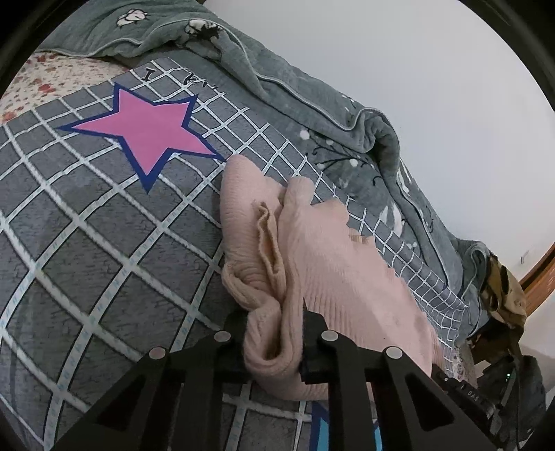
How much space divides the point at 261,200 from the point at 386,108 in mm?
765

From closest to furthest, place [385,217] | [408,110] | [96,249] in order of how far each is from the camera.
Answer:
[96,249] → [385,217] → [408,110]

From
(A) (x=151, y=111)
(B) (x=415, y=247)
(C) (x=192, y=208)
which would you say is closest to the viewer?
(C) (x=192, y=208)

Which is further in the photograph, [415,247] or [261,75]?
[415,247]

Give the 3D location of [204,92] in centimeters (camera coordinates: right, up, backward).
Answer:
(-10.1, 21.3, -23.9)

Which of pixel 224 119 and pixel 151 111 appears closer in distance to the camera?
pixel 151 111

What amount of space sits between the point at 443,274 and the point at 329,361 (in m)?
0.610

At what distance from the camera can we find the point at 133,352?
7.2cm

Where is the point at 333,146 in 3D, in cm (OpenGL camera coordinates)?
(11.4, 18.3, -37.4)

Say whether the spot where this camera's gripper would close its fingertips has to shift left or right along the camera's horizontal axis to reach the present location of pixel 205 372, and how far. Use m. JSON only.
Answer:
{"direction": "left", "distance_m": 0.023}

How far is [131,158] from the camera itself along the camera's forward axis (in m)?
0.134

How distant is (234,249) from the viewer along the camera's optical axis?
124 mm

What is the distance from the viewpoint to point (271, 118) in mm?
321

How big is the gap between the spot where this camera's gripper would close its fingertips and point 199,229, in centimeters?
7.2

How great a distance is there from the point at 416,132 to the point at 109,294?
93.7cm

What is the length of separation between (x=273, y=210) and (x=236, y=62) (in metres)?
0.311

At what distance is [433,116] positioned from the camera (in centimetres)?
55.1

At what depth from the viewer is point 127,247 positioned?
0.324ft

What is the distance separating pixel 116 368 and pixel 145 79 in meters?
0.320

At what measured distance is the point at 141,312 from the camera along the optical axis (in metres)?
0.086

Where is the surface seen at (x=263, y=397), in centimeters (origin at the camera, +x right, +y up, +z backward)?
(-0.6, -9.0, -10.0)

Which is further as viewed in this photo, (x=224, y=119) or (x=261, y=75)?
(x=261, y=75)

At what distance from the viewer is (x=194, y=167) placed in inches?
7.20

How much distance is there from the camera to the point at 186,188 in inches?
6.36

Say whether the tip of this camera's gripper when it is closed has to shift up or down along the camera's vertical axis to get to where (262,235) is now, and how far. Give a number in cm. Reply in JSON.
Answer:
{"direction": "up", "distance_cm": 3.8}

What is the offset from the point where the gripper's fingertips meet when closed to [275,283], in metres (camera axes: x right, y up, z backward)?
(0.001, 0.013, 0.023)

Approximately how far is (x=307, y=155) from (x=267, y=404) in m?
0.370
